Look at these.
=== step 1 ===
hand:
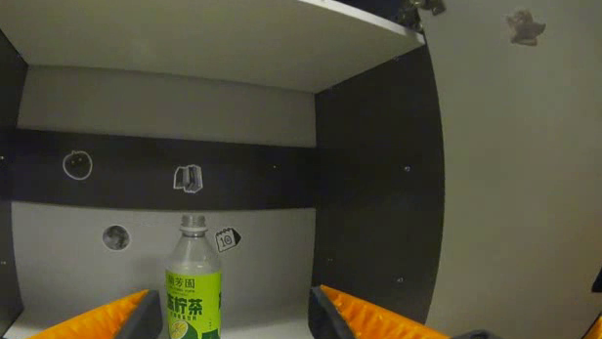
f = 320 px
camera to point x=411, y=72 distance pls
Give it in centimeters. 36.1
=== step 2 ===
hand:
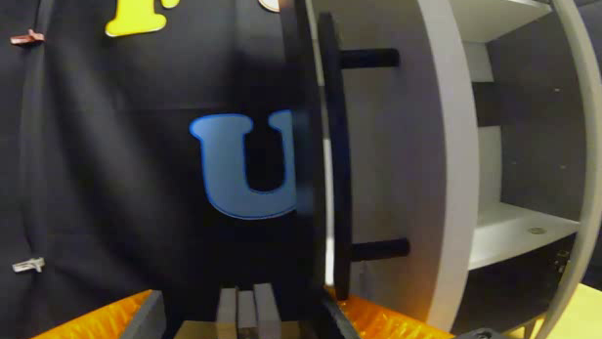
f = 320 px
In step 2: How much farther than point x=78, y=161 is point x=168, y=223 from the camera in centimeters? 12.6
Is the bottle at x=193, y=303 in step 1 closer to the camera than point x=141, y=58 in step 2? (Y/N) Y
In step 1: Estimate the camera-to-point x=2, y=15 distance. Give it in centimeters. 17.1
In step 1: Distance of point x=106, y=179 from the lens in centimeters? 37.3
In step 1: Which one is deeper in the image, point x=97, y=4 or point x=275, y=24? point x=275, y=24
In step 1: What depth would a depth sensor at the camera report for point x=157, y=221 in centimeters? 41.1
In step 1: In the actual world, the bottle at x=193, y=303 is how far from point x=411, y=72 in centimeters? 39.3
